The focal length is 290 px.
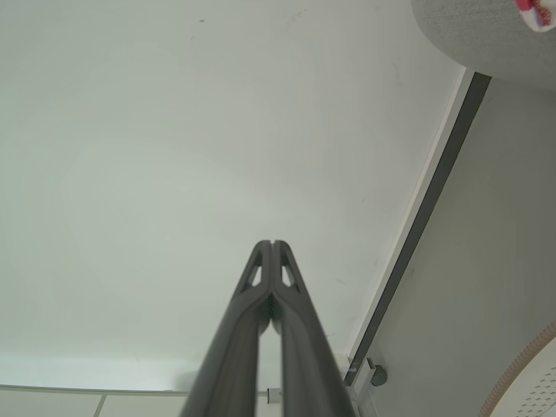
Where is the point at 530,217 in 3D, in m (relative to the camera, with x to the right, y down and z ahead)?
(0.449, 0.015, 0.492)

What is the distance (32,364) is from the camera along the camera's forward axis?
36.39 inches

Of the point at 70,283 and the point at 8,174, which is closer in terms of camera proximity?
the point at 8,174

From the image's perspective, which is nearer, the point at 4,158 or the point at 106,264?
the point at 4,158

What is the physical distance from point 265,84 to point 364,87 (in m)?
0.203

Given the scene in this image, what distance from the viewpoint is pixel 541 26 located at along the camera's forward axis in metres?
0.170

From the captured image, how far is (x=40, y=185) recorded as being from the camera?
2.073 ft

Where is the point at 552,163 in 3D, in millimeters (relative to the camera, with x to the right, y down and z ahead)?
(458, -76, 463)

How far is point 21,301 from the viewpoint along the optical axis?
0.787m

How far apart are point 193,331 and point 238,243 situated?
39.4 centimetres

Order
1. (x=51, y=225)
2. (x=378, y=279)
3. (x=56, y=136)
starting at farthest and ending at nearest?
(x=378, y=279) → (x=51, y=225) → (x=56, y=136)

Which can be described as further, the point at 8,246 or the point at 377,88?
the point at 8,246

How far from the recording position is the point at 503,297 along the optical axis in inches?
20.59

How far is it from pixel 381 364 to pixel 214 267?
656mm

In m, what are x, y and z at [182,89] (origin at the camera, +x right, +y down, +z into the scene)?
(-0.190, -0.235, 0.571)

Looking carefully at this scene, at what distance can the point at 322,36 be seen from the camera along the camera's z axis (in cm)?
54.7

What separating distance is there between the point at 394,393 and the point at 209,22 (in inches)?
42.27

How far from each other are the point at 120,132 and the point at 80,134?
0.084m

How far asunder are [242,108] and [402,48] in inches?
13.17

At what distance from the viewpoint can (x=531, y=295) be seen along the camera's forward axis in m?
0.471

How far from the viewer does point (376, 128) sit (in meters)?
0.638

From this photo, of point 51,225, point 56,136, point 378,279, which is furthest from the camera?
point 378,279

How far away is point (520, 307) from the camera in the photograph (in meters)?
0.487
